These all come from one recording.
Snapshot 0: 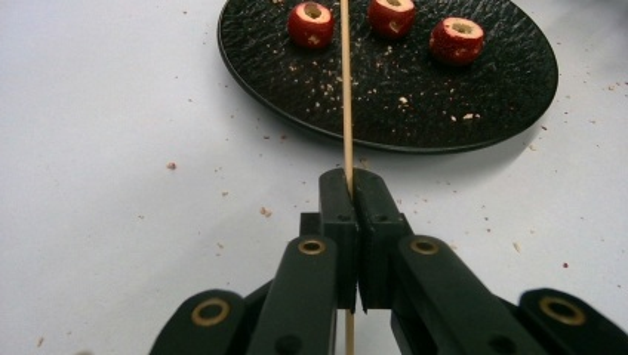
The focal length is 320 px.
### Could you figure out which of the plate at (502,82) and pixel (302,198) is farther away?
The plate at (502,82).

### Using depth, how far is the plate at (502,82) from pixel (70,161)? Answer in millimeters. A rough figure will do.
243 millimeters.

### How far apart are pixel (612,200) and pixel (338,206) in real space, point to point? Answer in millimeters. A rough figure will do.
168 millimeters.

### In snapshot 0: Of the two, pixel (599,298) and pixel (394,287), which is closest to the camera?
Pixel (394,287).

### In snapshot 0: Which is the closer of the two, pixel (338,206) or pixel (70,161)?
Pixel (338,206).

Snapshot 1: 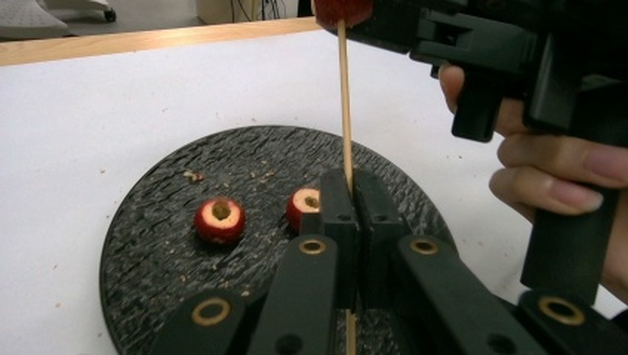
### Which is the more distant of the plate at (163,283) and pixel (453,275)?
The plate at (163,283).

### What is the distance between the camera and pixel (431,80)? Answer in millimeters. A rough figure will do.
445 millimeters.

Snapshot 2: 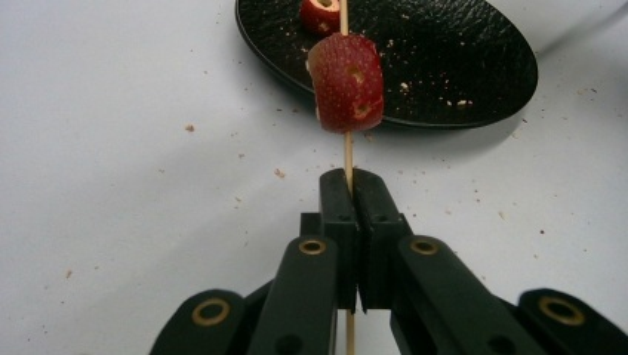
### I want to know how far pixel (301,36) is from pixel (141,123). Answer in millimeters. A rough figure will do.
116 millimeters.

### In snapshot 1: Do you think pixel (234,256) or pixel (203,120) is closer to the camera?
Pixel (234,256).

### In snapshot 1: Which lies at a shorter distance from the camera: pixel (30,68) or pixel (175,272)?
Pixel (175,272).

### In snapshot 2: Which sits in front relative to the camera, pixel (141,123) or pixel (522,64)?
Pixel (141,123).

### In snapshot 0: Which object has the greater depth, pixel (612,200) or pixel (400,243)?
Pixel (612,200).

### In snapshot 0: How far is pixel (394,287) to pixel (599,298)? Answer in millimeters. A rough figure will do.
121 millimeters.

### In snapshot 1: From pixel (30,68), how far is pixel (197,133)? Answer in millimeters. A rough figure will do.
176 millimeters.

